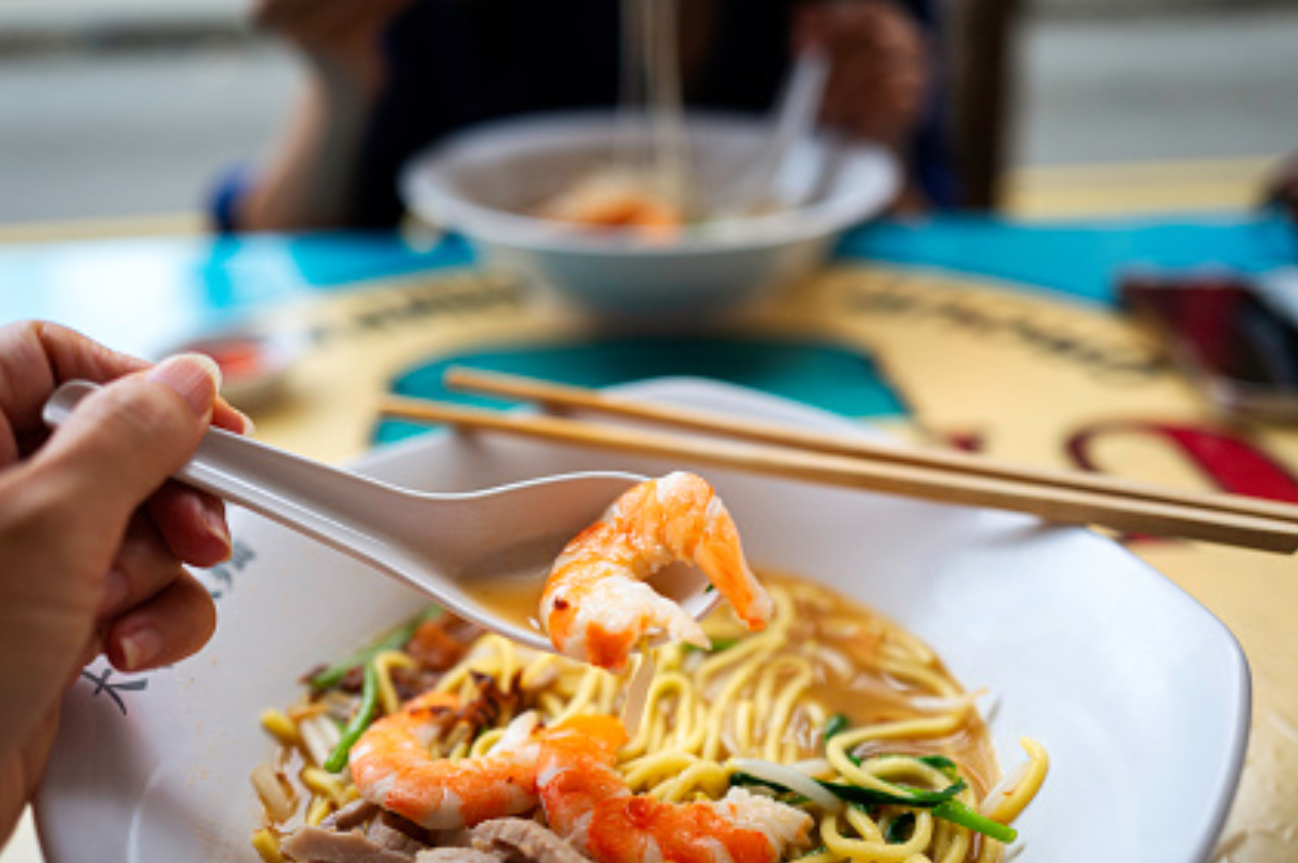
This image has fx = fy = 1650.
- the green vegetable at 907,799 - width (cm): 1
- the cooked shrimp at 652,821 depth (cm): 35
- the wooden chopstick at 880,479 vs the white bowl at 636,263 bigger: wooden chopstick
